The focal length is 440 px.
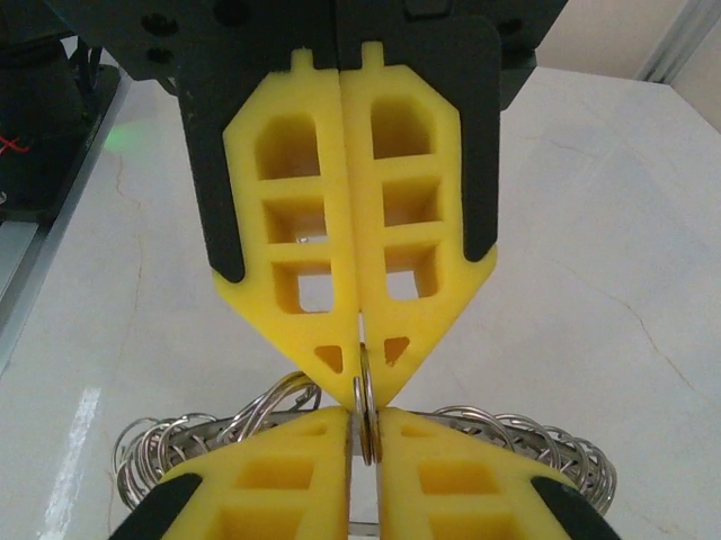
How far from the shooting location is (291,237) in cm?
9.4

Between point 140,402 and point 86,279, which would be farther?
point 86,279

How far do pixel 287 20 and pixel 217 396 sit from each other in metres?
0.21

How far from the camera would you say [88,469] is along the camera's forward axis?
20.9 cm

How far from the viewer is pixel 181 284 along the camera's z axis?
0.929 feet

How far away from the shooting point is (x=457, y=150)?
0.08 metres

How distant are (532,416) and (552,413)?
0.57 inches

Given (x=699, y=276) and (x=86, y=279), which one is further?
(x=699, y=276)

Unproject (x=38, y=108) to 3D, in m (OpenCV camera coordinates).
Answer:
(-0.226, -0.114, 0.310)

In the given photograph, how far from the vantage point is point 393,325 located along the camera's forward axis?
0.08 meters

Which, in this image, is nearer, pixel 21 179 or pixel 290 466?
pixel 290 466

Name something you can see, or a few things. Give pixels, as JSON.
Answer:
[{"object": "keyring", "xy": [546, 453]}]

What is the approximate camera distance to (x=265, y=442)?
0.07 meters

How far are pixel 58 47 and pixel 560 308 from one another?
0.40 metres

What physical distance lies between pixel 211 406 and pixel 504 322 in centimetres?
19.7

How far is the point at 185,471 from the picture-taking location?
0.07 meters

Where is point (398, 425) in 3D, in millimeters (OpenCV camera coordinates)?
(7, 28, 80)

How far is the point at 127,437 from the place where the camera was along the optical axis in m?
0.22
